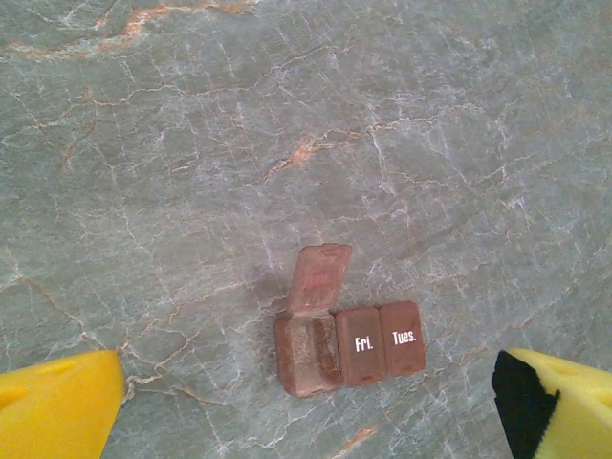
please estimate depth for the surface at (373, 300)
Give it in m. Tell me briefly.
About 0.23 m from the camera.
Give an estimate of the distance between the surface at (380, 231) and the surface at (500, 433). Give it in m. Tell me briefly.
Roughly 0.17 m.
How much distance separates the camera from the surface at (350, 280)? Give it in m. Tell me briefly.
It's roughly 0.23 m from the lens.
